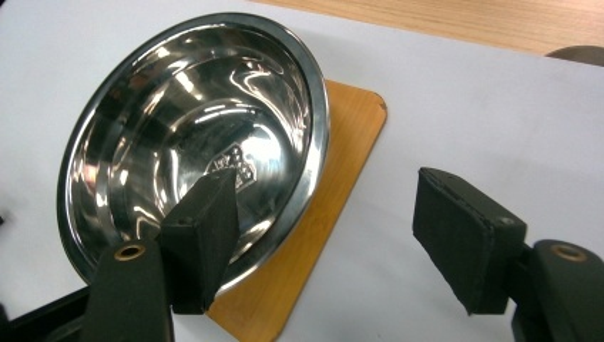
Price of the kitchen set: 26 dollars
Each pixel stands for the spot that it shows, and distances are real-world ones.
distance from the point at <597, 136> to the point at <460, 116>?
About 2 inches, straight-line.
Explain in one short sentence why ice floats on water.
Ice floats because it is less dense than liquid water.
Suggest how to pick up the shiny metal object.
Grip it firmly by the rim.
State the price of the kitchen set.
26 dollars.
What's the distance from my viewpoint to the square orange wooden board at <335, 177>?
Approximately 6 inches.
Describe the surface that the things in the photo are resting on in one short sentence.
They are resting on a plain white surface.
The point at <507, 177> — depth?
Roughly 5 inches from the viewpoint.
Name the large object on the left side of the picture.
A metal bowl.
